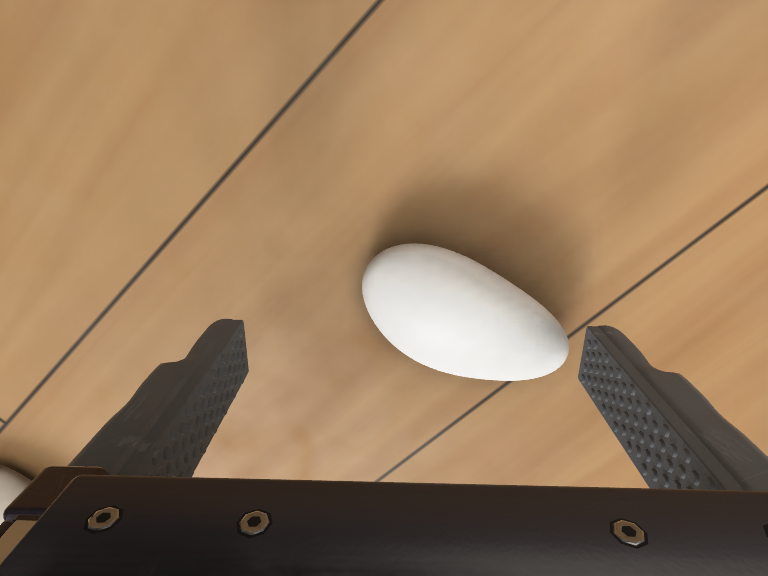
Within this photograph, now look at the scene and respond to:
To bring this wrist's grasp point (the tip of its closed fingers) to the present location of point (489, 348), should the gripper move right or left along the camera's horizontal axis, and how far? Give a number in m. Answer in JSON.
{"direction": "right", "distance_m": 0.028}

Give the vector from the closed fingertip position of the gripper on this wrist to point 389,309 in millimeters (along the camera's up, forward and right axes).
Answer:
(13, 15, -8)

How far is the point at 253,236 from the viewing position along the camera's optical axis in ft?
0.61

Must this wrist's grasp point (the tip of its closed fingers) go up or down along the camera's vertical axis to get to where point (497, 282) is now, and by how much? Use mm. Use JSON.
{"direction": "up", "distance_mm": 22}

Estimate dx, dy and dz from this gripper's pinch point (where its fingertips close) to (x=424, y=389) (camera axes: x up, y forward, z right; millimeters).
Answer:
(-24, 48, 8)

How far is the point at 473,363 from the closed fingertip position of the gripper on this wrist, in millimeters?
31

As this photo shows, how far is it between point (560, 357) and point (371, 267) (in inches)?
3.07

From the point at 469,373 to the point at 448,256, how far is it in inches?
1.92

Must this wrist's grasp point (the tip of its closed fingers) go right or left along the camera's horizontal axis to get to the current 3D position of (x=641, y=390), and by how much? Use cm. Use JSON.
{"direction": "right", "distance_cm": 5.5}

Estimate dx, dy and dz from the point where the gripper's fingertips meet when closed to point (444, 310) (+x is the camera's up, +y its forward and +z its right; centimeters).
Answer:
(1.3, 0.7, 1.1)

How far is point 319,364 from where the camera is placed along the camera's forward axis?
0.21 metres

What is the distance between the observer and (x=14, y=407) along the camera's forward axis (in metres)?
0.22

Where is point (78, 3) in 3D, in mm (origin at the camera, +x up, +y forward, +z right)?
(93, 160, -100)

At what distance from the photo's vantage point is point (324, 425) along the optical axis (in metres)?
0.22

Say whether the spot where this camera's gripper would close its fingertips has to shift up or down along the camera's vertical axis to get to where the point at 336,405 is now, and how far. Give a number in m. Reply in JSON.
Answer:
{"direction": "down", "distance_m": 0.032}

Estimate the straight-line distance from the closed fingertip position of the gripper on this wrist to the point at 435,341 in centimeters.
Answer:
1.7

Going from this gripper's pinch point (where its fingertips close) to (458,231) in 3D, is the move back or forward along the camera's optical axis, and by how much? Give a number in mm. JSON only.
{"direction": "forward", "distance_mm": 22}

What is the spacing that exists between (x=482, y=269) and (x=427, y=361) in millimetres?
43

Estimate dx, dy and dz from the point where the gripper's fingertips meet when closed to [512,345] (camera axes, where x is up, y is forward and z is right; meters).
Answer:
(0.000, 0.011, 0.036)

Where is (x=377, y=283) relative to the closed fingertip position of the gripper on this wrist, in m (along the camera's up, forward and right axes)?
(0.022, 0.014, -0.012)
